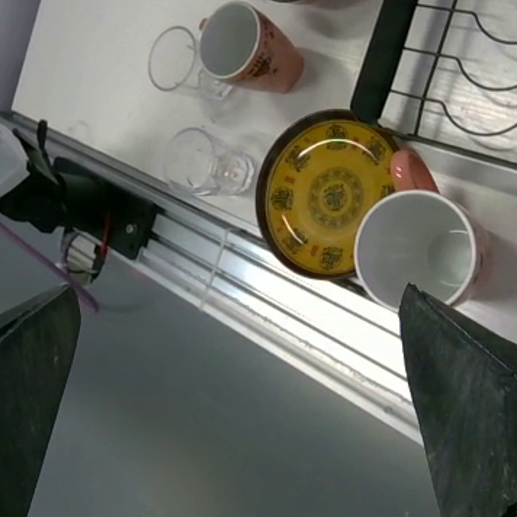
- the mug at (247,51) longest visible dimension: 9.5 centimetres
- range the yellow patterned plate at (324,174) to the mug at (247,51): 12.8 centimetres
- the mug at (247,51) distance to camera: 48.8 centimetres
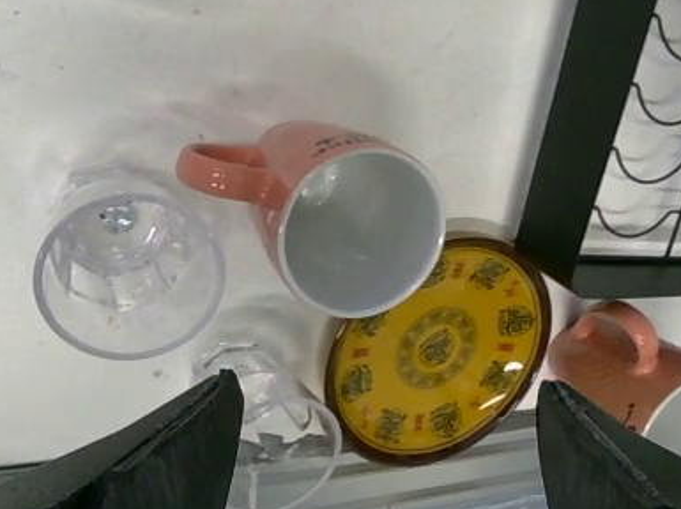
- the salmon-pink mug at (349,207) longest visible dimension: 9.4 centimetres
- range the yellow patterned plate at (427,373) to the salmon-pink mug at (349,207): 16.1 centimetres
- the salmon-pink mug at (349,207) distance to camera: 28.7 centimetres
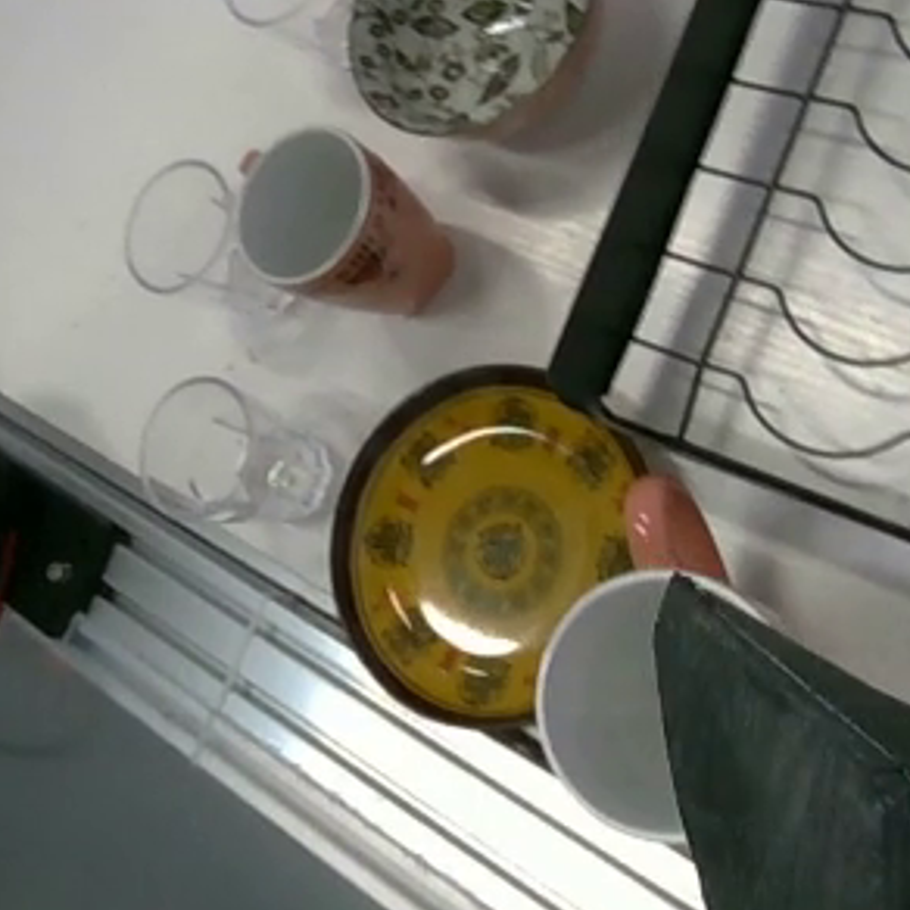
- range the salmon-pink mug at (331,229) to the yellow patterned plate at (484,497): 13.0 centimetres
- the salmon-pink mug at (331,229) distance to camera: 49.8 centimetres
